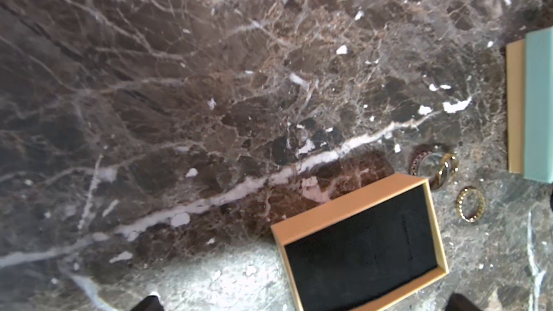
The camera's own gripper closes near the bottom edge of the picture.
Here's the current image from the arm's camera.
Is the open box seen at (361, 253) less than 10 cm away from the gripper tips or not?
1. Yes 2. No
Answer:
1.
